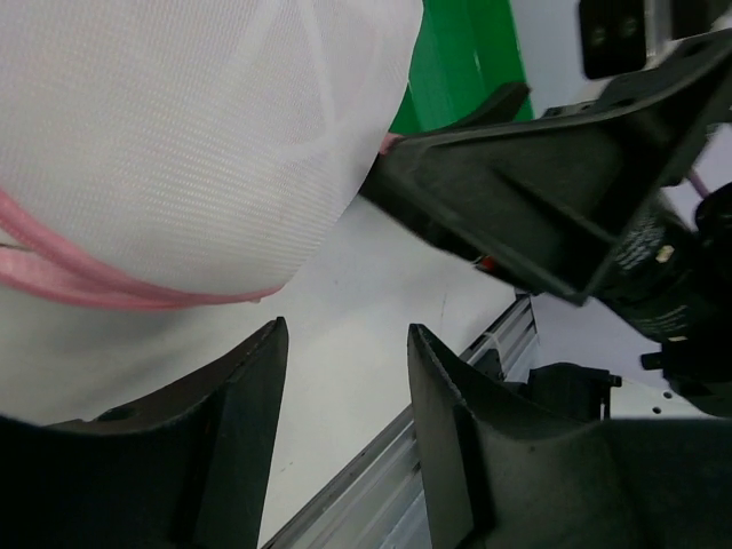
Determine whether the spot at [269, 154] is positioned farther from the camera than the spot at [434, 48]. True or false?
false
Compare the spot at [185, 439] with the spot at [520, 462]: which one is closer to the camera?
the spot at [520, 462]
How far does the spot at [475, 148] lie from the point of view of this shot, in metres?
about 0.138 metres
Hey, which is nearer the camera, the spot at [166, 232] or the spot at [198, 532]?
the spot at [198, 532]
